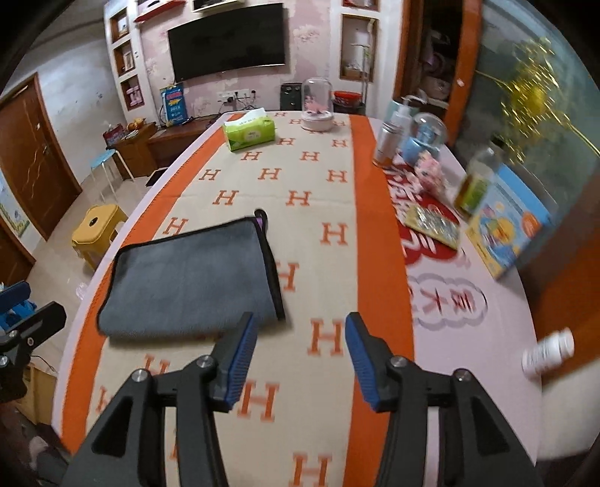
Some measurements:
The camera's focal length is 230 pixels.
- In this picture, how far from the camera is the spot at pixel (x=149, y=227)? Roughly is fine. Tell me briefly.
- 40 cm or so.
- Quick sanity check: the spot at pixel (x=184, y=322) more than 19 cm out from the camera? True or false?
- True.
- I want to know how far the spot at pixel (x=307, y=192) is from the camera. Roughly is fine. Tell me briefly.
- Somewhere near 44 cm.
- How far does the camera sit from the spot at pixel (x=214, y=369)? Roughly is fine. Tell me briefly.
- About 7 cm.
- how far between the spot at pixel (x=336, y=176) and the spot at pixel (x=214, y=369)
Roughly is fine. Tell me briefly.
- Straight line: 47 cm.
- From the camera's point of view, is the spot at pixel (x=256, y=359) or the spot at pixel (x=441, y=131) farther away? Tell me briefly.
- I'd go with the spot at pixel (x=441, y=131).
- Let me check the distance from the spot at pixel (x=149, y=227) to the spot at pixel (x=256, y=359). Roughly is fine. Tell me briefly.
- The distance is about 35 cm.
